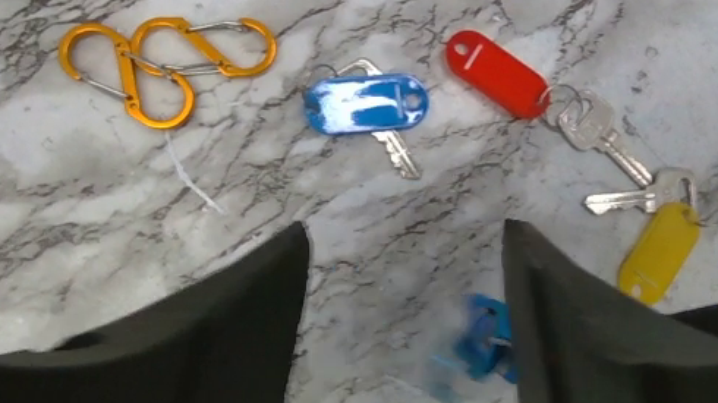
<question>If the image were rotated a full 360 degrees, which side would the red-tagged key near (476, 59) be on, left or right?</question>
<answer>right</answer>
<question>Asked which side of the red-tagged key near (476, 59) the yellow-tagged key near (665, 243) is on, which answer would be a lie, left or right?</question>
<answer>left</answer>
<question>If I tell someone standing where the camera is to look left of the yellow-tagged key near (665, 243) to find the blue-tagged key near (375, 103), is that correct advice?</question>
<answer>yes</answer>
